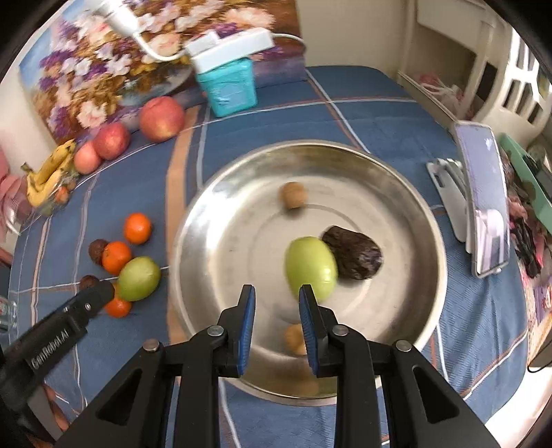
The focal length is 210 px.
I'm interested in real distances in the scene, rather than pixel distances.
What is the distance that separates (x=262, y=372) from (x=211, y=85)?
1.089 ft

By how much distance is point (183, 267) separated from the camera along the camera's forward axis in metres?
0.163

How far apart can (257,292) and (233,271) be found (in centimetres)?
2.9

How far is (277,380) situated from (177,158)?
0.275m

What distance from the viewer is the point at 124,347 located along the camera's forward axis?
0.162 metres

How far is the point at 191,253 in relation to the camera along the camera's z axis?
0.174m

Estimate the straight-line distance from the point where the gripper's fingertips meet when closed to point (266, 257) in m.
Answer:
0.061

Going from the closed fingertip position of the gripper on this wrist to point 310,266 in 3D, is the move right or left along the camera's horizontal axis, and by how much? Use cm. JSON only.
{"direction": "right", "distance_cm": 2.3}

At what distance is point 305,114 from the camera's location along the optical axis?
26.0 cm

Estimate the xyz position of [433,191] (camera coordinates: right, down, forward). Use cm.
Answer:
(18.4, -5.2, 19.1)

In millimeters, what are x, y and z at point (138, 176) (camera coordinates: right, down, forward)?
(-196, -86, 250)

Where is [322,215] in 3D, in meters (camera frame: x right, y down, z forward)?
(0.044, -0.020, 0.196)

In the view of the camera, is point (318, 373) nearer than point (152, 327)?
Yes

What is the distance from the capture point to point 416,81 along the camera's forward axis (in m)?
0.287

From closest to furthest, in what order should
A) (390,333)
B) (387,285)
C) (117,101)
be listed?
(390,333) < (387,285) < (117,101)

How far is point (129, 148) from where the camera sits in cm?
29.5

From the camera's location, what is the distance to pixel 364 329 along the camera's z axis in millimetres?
149

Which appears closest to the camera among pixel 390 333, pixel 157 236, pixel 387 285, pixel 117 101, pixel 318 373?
pixel 318 373

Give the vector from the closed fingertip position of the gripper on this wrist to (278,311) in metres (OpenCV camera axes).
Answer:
(0.002, 0.025, 0.037)

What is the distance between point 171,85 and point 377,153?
1.166 ft

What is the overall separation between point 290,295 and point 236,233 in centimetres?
7.7

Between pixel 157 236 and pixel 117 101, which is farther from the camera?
pixel 117 101

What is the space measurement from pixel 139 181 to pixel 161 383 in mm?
277

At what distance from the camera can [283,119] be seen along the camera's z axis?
0.259 m

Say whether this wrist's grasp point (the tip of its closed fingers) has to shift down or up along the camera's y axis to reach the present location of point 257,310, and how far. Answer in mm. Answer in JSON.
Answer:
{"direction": "down", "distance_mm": 25}

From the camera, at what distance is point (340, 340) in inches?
2.89

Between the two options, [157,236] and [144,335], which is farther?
[157,236]
